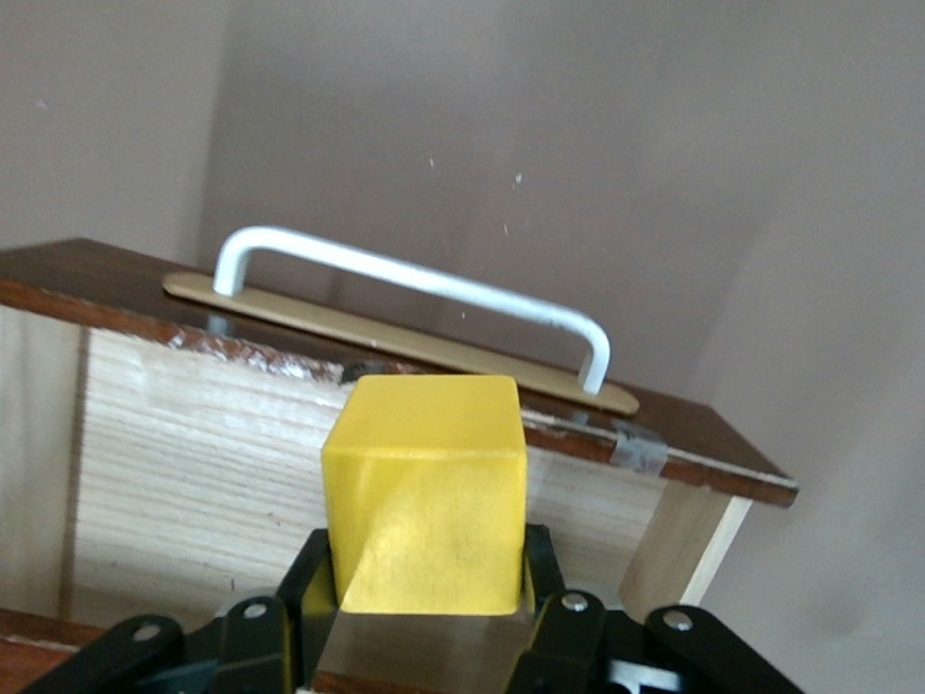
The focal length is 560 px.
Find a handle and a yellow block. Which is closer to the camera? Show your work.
Handle: pixel (415, 276), depth ~ 22.6 cm
Yellow block: pixel (422, 492), depth ~ 13.3 cm
Depths: 13.3 < 22.6
Closer to the camera: yellow block
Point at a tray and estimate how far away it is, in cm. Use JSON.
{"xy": [188, 477], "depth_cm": 28.8}
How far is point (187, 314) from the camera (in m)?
0.20
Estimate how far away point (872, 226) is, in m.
0.37
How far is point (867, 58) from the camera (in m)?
0.33
